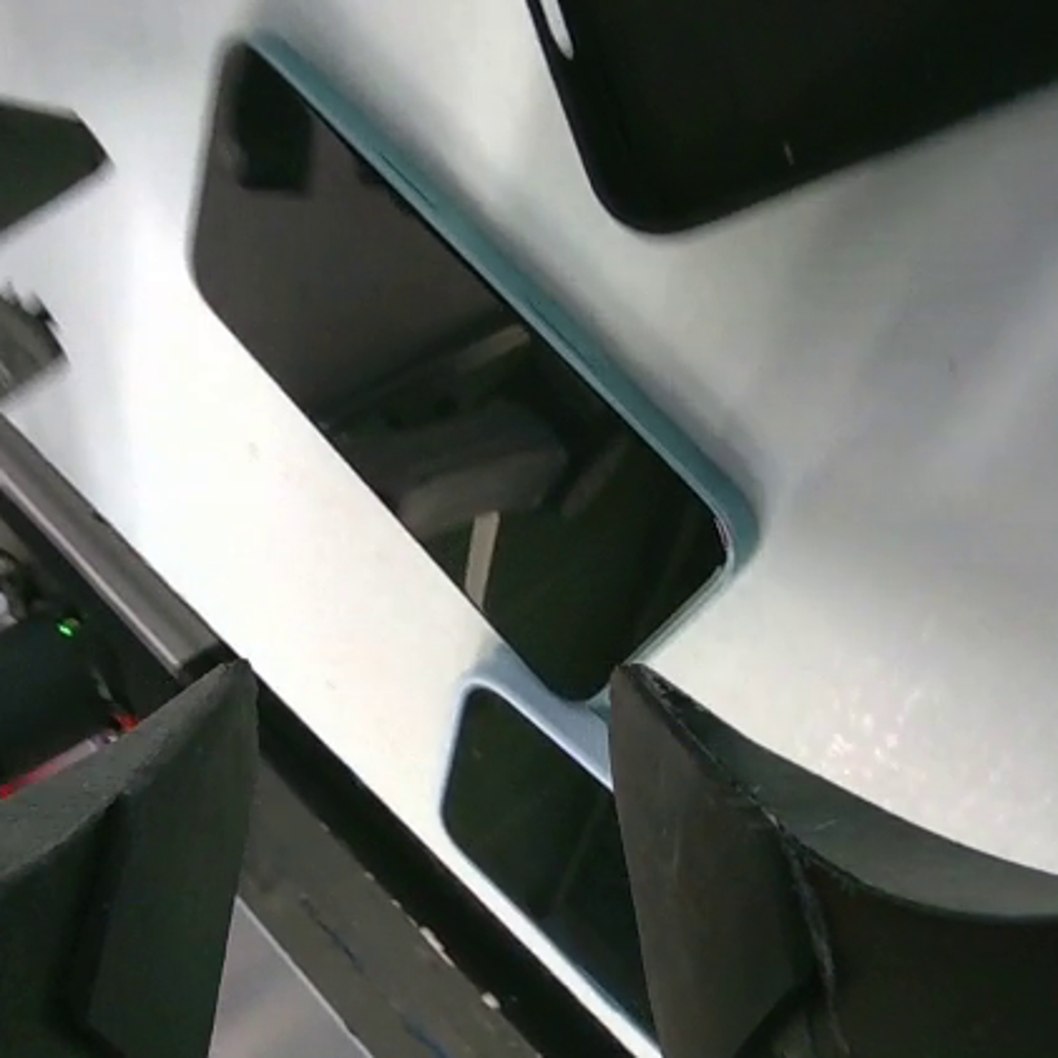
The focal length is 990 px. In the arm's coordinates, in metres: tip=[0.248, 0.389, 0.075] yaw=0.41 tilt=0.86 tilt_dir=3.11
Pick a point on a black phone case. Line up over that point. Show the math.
Black phone case: at (717, 84)
Going straight down, the gripper lands at: (648, 553)
Error right in the picture ~ 0.007 m
Error up in the picture ~ 0.079 m
Picture right, in the arm's axes = (cos(yaw), sin(yaw)) = (cos(0.41), sin(0.41)) = (0.917, 0.399)
Picture up, in the arm's axes = (-sin(yaw), cos(yaw)) = (-0.399, 0.917)
Move = error right * picture right + error up * picture up = 0.007 * (0.917, 0.399) + 0.079 * (-0.399, 0.917) = (-0.025, 0.075) m
New position = tip + move = (0.248, 0.389) + (-0.025, 0.075) = (0.223, 0.464) m
Length of the move = sqrt((-0.025)**2 + 0.075**2) = 0.079 m
Lined up to begin with (within 0.02 m)? 0.079 >= 0.02, so no
